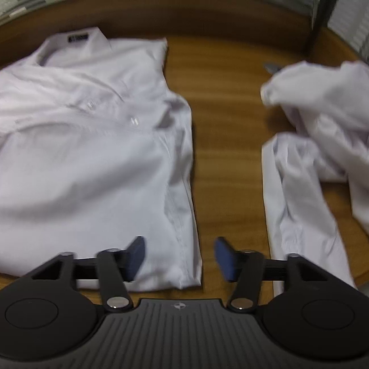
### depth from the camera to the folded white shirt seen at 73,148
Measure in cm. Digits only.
24.9

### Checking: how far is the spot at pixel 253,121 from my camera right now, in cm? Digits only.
32.1

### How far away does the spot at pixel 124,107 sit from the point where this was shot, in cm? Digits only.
28.3

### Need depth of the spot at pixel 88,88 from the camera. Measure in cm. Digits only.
29.5

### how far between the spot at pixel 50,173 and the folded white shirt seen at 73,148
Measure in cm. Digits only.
4.6

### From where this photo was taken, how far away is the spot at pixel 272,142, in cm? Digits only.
28.1

